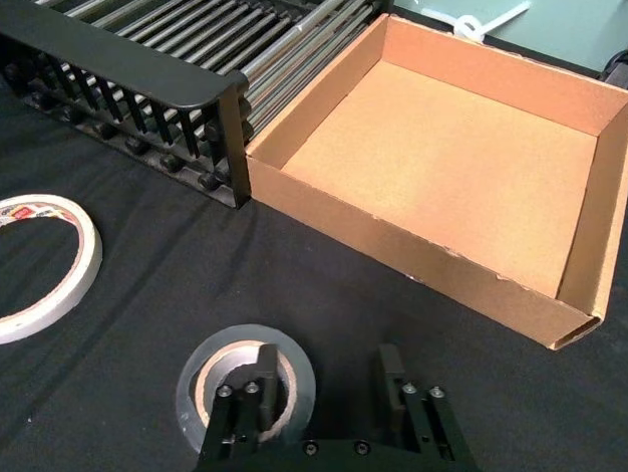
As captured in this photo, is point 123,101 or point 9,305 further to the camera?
point 123,101

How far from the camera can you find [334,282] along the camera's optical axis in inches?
8.87

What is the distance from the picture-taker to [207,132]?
20.6cm

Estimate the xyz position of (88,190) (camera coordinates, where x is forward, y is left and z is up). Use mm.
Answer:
(260, 149, 30)

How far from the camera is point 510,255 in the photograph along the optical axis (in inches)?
9.40

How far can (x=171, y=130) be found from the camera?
262 mm

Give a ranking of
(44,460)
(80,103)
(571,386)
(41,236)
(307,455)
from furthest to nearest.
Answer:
(80,103) > (41,236) > (571,386) > (44,460) > (307,455)

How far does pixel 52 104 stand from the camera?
11.89 inches

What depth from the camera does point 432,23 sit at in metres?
0.405

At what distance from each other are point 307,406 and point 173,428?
0.063 meters

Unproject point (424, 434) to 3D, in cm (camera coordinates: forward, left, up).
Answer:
(13.8, -3.9, -7.0)

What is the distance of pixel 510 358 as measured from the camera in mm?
202

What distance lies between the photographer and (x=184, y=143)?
0.847 feet

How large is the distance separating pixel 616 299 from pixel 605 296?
5.9cm

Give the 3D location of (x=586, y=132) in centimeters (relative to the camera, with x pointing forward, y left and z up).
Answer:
(30.6, -21.3, 8.1)

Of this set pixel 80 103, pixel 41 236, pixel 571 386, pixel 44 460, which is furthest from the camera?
pixel 80 103

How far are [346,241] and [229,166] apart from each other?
0.081 meters

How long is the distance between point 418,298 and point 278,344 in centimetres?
8.4

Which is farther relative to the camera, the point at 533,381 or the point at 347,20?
the point at 347,20

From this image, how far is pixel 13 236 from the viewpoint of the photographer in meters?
0.238

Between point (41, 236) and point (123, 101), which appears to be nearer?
point (41, 236)

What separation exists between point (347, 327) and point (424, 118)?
7.43 inches

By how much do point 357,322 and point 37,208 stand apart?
0.681ft
